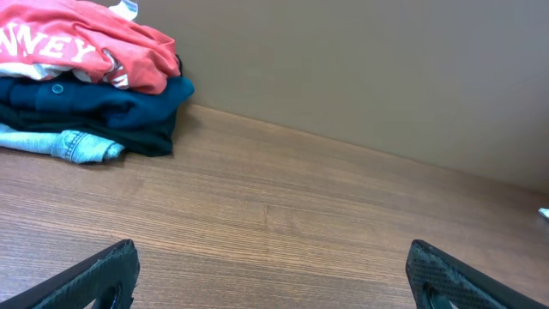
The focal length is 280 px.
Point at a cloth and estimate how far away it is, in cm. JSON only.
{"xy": [71, 145], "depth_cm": 33.5}
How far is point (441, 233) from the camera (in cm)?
46.1
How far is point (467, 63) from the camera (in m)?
0.577
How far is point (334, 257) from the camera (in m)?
0.340
